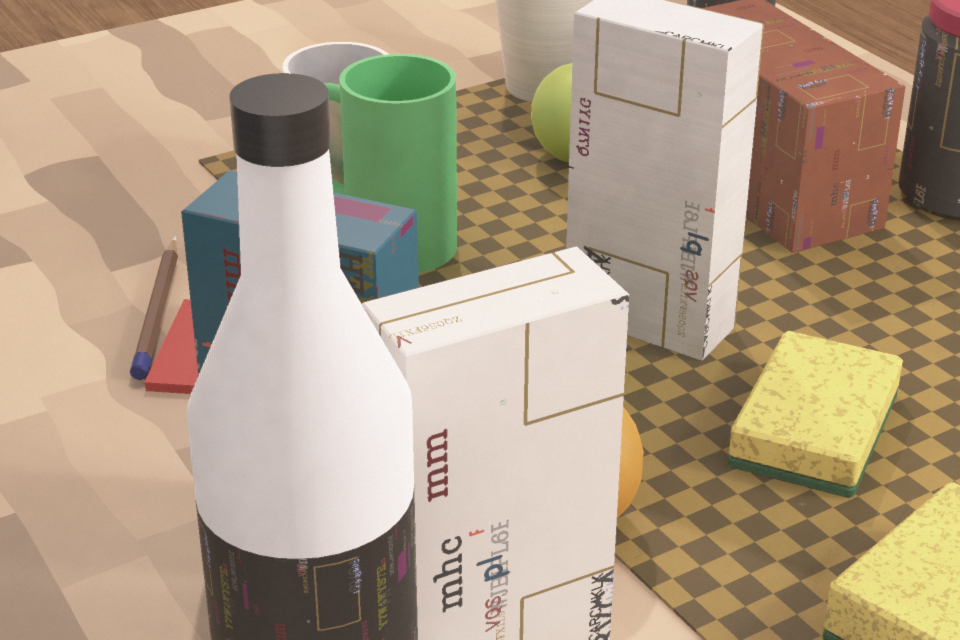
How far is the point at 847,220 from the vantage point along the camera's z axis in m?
1.043

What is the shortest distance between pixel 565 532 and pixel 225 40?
0.707 meters

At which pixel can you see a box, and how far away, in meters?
[664,161], 0.893 meters

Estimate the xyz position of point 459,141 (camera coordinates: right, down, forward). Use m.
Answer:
(-0.014, -0.119, 1.159)

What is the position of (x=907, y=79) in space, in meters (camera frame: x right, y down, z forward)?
(0.305, -0.172, 1.246)

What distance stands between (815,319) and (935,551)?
0.788 ft

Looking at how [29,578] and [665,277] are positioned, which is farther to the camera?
[665,277]

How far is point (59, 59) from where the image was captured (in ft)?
4.176

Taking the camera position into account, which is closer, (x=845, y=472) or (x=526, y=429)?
(x=526, y=429)

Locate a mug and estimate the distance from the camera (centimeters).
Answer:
(403, 143), 96.9 centimeters

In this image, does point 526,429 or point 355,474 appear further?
point 526,429

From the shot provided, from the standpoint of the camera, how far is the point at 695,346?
0.937m

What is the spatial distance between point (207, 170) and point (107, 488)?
0.330 meters

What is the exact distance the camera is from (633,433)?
0.797m

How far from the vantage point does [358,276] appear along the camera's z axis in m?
0.707

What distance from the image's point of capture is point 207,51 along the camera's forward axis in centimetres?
128.5

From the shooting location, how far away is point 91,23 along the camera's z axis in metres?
3.625

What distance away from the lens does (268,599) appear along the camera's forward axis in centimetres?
59.0

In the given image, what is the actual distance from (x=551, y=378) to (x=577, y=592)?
0.372 feet
